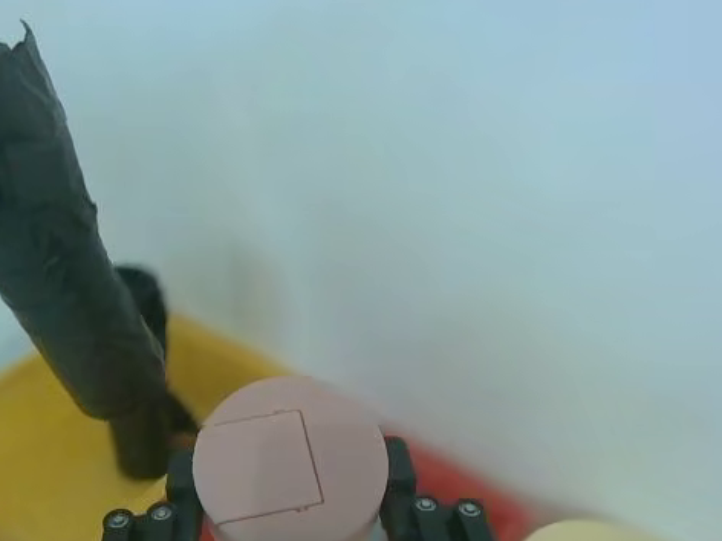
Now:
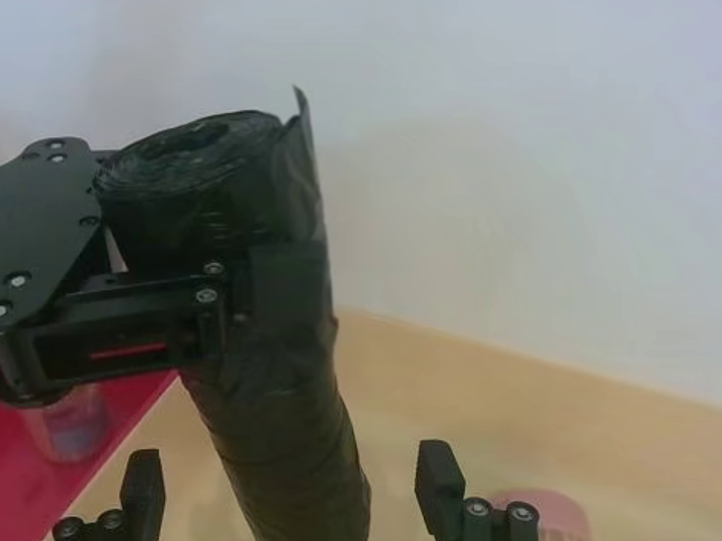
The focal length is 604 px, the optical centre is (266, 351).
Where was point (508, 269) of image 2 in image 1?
out of view
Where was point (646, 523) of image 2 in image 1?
out of view
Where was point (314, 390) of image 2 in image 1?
moved
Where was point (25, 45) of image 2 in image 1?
[363, 228]
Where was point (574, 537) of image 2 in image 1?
out of view
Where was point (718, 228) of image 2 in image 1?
out of view
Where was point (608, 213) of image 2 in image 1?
out of view
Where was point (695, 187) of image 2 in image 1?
out of view
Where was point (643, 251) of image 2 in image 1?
out of view
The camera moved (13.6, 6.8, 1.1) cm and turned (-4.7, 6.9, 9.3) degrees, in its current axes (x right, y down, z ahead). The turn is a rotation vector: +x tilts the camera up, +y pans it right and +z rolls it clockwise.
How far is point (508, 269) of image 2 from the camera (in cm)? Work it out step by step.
Match in image 1: out of view, so can't triangulate
Depth ≈ 28.6 cm
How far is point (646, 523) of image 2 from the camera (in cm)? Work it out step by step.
Match in image 1: out of view, so can't triangulate
Depth ≈ 30.7 cm
